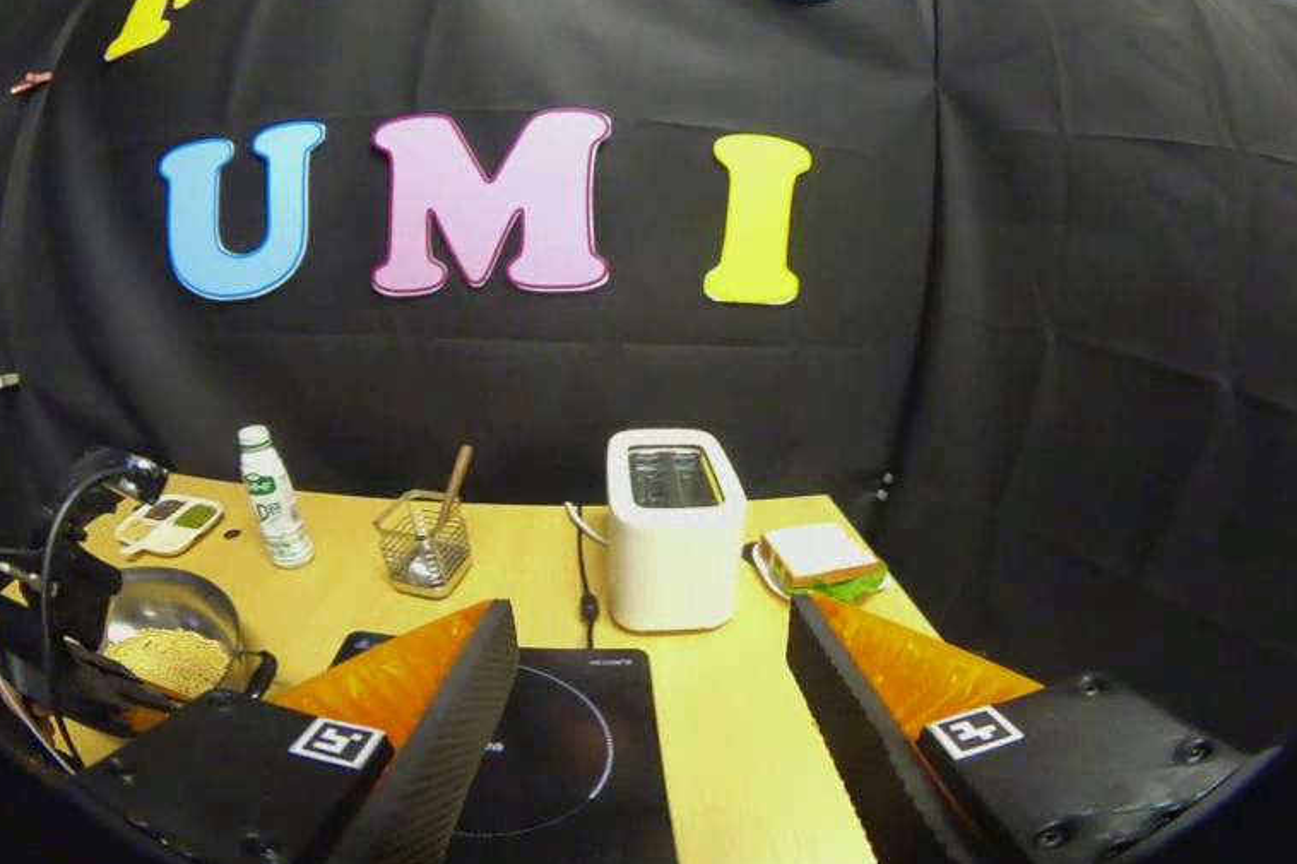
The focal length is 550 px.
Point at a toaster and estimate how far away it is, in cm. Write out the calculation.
Location: (678, 502)
Opposite edges: (608, 530), (743, 530)
Size in the image = 743 − 608 = 135 px
Physical size ≈ 12.5 cm
Distance from the camera = focal length × physical size ÷ size in the image = 550 × 12.5 ÷ 135 = 50.9 cm
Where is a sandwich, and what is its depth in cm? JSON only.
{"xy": [815, 558], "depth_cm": 56.2}
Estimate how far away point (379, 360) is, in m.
0.848
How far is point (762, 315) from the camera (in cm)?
93.3
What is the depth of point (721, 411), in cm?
96.7
